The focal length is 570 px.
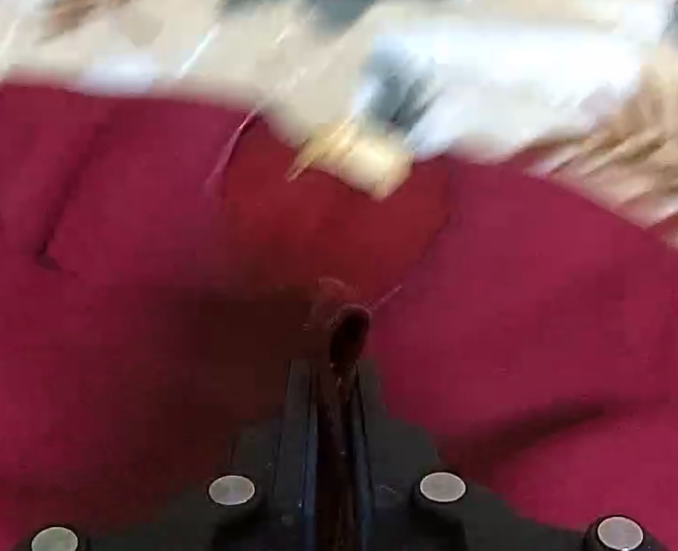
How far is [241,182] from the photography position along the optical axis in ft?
0.737

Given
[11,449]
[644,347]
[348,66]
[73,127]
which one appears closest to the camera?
[11,449]

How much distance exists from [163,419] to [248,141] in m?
0.125

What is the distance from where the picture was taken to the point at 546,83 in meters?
0.242

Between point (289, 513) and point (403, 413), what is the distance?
105mm

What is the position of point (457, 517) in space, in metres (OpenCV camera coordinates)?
(0.016, 0.033, 0.071)

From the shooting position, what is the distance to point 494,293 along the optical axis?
0.197 metres

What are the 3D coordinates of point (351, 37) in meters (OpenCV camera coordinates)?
(0.007, -0.113, 0.257)

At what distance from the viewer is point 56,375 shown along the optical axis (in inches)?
6.74

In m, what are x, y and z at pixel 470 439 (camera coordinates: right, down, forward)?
(0.041, 0.052, 0.171)

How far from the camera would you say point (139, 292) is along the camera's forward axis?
19.3 centimetres

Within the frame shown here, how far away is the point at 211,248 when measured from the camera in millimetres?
206

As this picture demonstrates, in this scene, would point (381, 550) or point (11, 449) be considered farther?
point (11, 449)

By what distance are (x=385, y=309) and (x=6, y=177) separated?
15.7 centimetres

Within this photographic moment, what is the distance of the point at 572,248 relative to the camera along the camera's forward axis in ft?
0.666

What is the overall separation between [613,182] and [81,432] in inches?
9.17

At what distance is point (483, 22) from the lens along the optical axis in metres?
0.252

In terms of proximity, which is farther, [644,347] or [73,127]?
[73,127]

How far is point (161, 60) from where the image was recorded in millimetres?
269

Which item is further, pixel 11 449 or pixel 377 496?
pixel 11 449

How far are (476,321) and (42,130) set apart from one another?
0.183 metres

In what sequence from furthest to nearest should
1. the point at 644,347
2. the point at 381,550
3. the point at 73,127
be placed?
the point at 73,127
the point at 644,347
the point at 381,550

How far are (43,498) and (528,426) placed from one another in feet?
0.500
